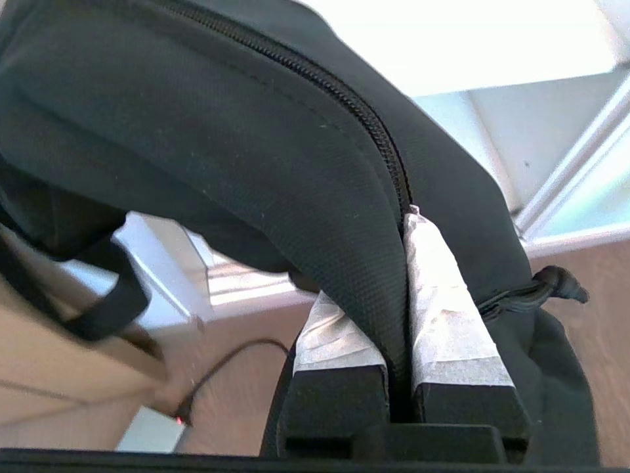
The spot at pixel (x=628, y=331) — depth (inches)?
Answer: 38.7 in.
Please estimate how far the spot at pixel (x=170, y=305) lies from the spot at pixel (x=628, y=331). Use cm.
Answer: 105.8 cm.
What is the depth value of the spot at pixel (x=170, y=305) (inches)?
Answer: 33.4 in.
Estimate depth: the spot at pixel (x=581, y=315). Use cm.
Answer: 100.1 cm.
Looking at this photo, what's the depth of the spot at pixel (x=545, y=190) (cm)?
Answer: 88.7 cm.
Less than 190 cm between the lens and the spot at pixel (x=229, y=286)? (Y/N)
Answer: Y.
